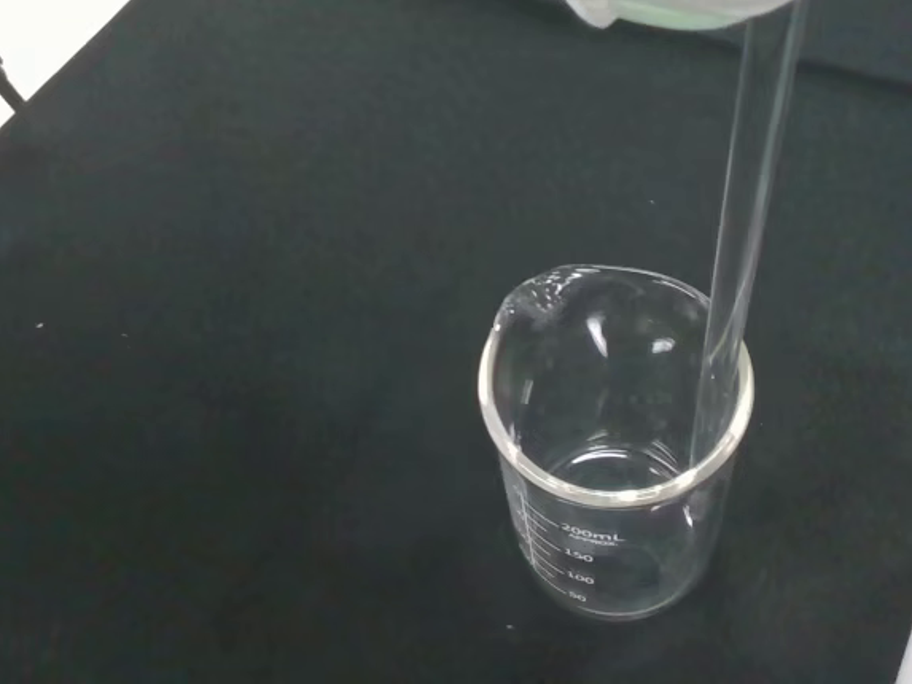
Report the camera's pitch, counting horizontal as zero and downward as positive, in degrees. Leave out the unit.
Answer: 56
